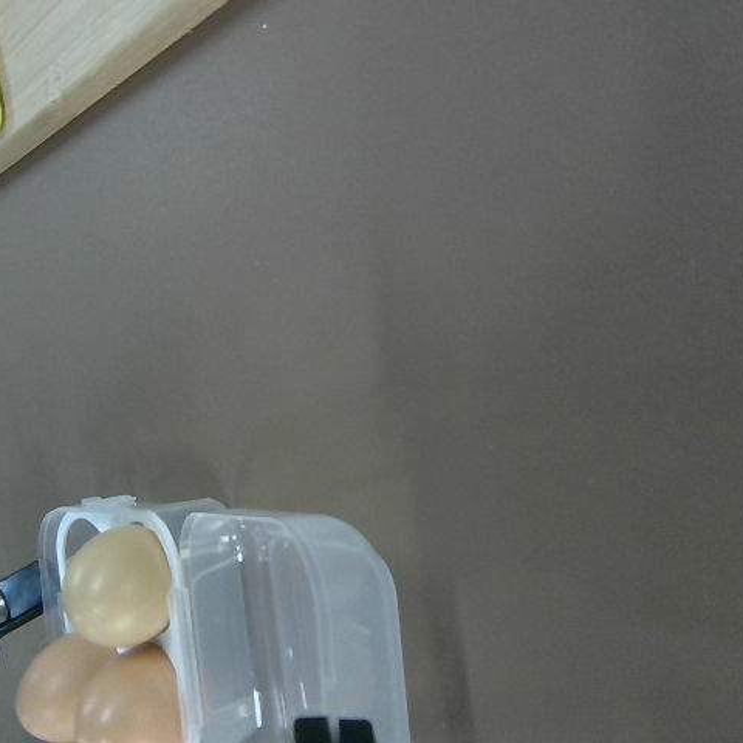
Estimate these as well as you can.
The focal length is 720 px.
The width of the egg at <116, 581> is 0.039 m.
